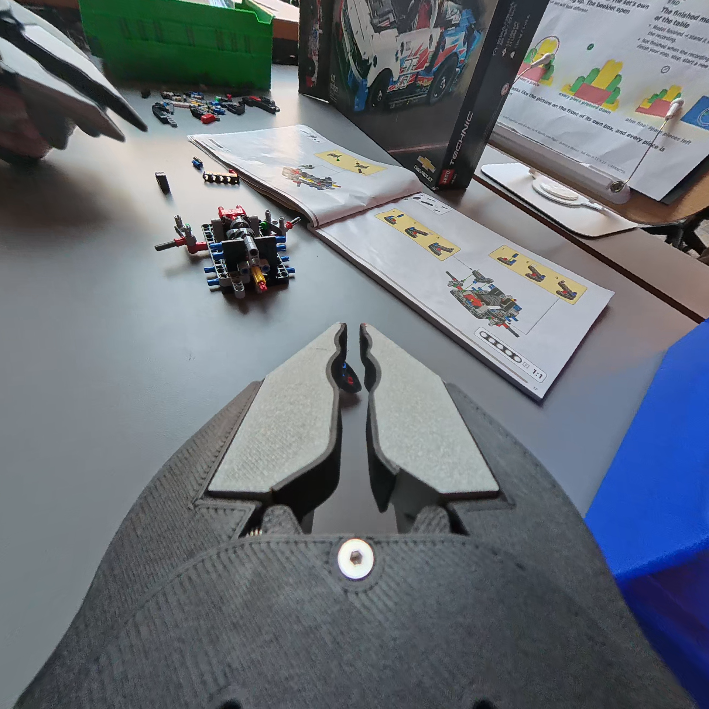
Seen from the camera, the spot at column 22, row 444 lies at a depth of 15.4 centimeters.
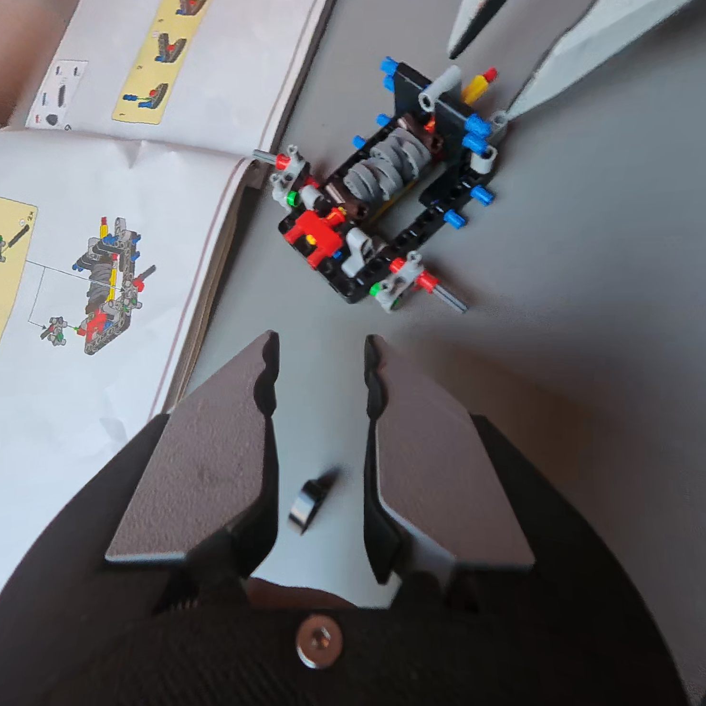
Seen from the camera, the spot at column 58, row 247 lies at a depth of 21.8 centimeters.
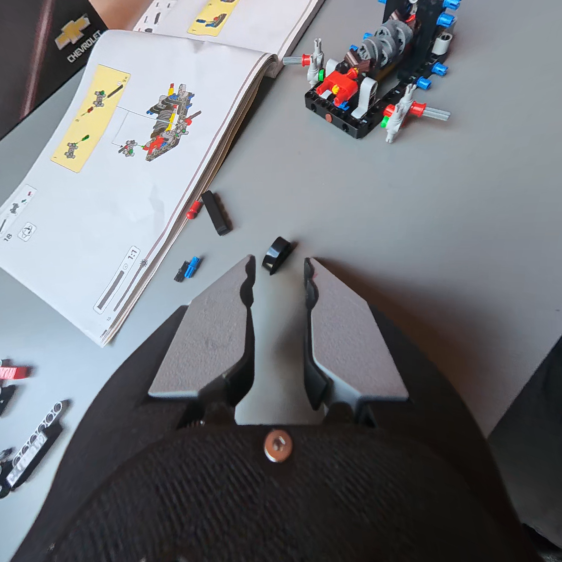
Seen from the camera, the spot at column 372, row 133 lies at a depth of 17.0 centimeters.
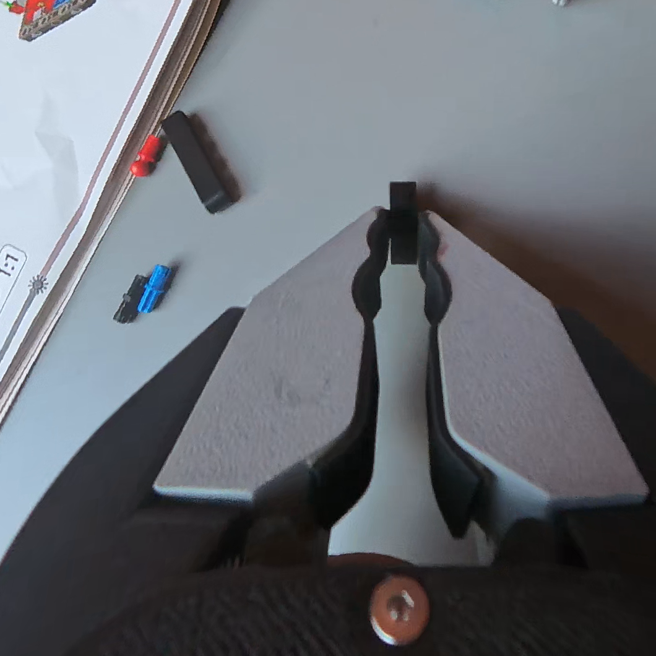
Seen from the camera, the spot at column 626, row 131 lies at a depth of 13.7 centimeters.
